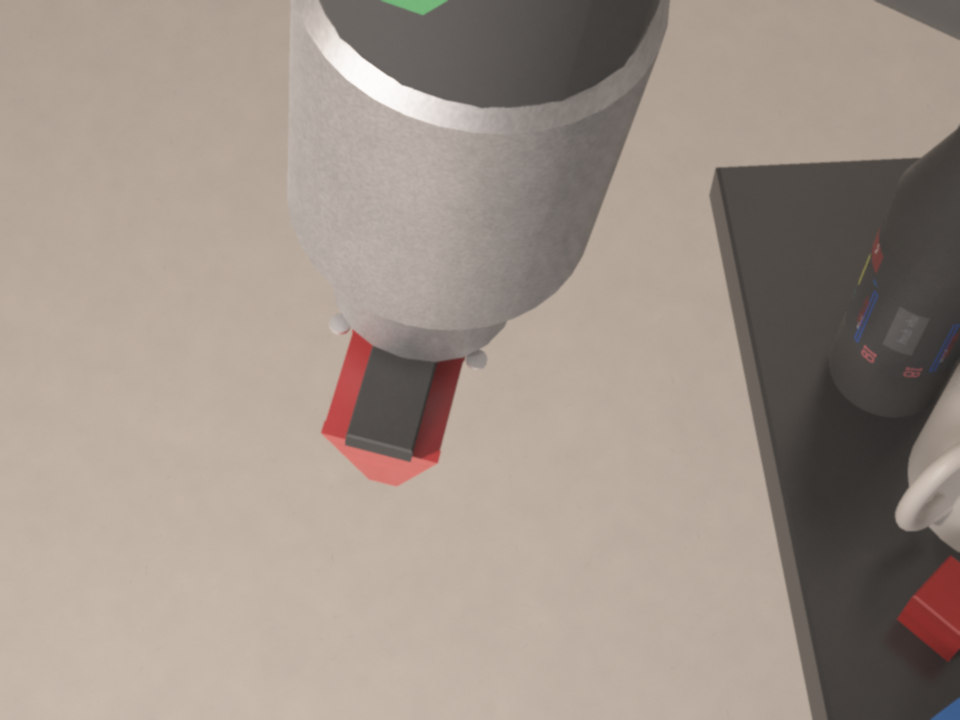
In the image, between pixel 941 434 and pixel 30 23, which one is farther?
pixel 30 23

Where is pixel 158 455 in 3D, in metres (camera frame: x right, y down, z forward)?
(-0.392, 0.117, 1.736)

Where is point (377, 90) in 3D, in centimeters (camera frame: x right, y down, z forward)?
(-1.6, -4.3, 22.9)

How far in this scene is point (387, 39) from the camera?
22.1 centimetres

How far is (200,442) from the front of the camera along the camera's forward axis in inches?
68.76

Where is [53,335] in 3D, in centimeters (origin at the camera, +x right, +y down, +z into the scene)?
(-54.8, -3.1, 182.8)

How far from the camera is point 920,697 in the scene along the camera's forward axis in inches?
25.80

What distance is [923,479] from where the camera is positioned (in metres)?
0.62

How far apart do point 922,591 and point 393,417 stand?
412 millimetres

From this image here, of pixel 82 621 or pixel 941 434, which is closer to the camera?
pixel 941 434

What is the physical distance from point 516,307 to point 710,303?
5.263 feet

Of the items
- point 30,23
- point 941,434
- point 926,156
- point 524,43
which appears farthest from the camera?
point 30,23

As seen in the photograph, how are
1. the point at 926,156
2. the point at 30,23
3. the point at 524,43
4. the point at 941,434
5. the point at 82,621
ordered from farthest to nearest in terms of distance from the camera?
1. the point at 30,23
2. the point at 82,621
3. the point at 941,434
4. the point at 926,156
5. the point at 524,43

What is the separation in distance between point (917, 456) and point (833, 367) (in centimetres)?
6.7

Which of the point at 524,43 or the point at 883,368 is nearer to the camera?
the point at 524,43

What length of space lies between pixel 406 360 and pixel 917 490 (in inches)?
14.73

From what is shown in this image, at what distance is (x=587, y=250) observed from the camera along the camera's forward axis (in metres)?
1.91

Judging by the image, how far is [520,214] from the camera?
0.829 ft

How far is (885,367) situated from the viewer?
2.297ft

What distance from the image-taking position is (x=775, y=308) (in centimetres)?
77.0

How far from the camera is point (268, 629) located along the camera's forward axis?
5.311ft

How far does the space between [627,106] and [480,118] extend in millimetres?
30

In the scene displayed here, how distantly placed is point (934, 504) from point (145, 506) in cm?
120.0
